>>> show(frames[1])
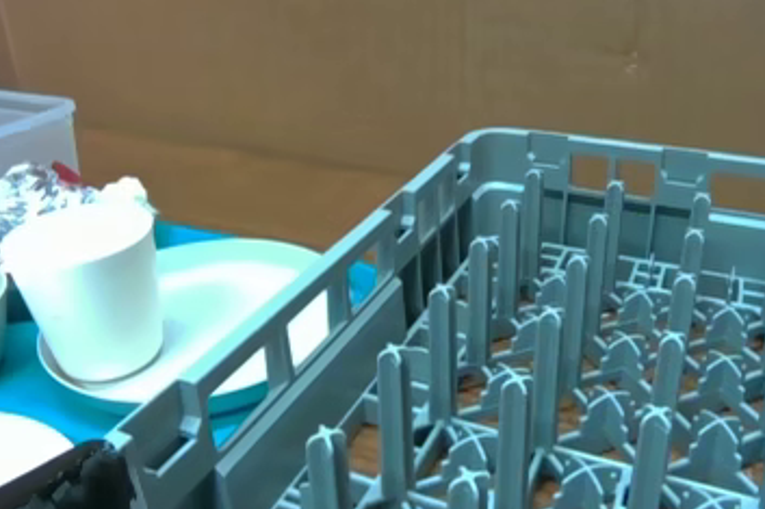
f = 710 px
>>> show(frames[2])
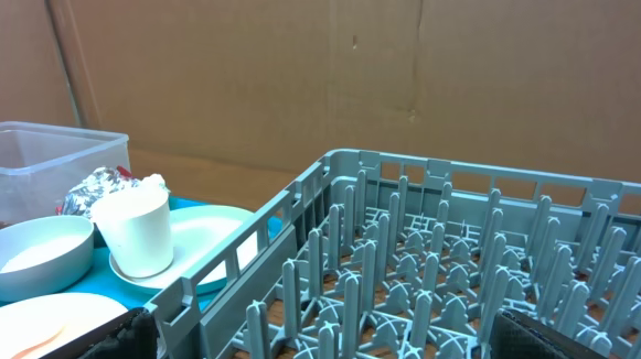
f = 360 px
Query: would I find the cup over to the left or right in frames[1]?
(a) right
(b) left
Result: b
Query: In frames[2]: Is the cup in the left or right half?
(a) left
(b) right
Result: a
